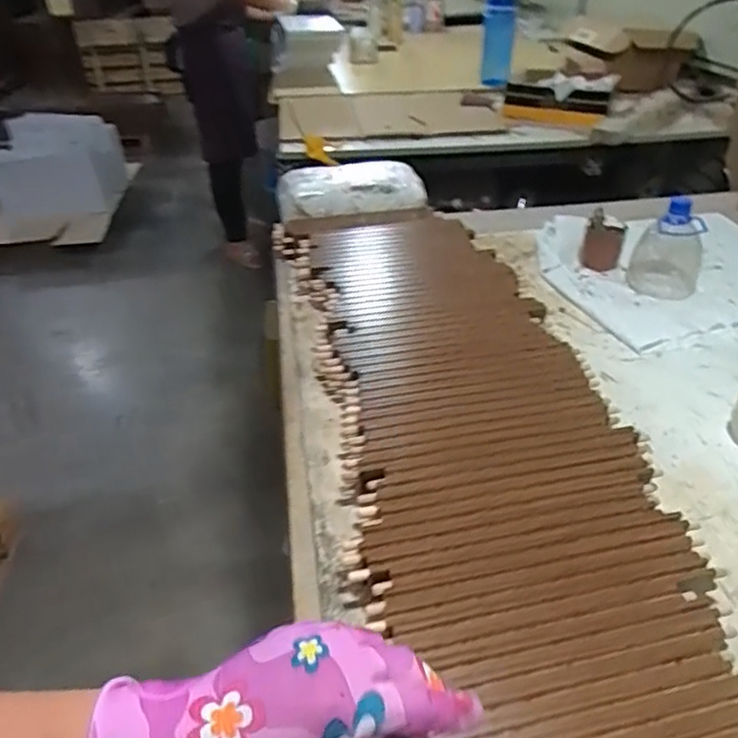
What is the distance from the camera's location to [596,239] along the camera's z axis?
0.97m

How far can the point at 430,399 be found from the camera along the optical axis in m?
0.64

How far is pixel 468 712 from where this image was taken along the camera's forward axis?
11.75 inches

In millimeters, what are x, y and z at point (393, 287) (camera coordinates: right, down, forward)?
(33, -111, 826)

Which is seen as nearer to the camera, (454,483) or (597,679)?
(597,679)

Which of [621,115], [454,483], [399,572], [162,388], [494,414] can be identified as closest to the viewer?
[399,572]

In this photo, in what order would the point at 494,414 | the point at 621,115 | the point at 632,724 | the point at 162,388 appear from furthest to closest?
the point at 162,388 > the point at 621,115 > the point at 494,414 > the point at 632,724

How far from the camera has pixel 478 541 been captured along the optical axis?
1.623ft

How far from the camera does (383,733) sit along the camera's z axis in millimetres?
273

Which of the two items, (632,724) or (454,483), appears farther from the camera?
(454,483)

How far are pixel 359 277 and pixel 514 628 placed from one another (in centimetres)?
53.8

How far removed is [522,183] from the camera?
205.5cm

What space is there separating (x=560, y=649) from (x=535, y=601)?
0.124ft

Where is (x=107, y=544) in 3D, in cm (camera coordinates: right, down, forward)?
(-79.4, 53.1, 182.6)

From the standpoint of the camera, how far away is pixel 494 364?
0.68 m

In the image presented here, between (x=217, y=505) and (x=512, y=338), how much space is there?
1.37 meters

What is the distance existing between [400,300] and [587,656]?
1.622 feet

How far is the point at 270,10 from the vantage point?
90.92 inches

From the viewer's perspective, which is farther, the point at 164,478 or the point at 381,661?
the point at 164,478

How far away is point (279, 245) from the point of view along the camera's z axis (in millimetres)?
1009

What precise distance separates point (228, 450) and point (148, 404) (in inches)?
25.44

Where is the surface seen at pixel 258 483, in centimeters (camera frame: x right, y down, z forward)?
(-33.7, 34.8, 183.4)

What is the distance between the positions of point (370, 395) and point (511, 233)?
1.904 feet
